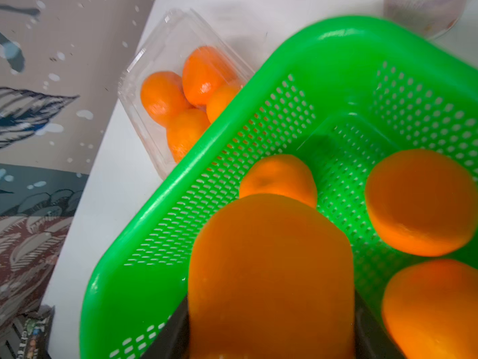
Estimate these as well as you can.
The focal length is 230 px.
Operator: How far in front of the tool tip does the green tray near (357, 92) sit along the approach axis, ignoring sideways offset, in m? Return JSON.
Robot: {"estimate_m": 0.157}
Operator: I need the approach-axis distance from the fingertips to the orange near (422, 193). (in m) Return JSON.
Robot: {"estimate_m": 0.067}
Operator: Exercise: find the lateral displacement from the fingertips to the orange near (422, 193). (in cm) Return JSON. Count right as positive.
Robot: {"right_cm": 10.3}
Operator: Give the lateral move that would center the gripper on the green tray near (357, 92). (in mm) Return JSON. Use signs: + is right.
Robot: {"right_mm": 80}
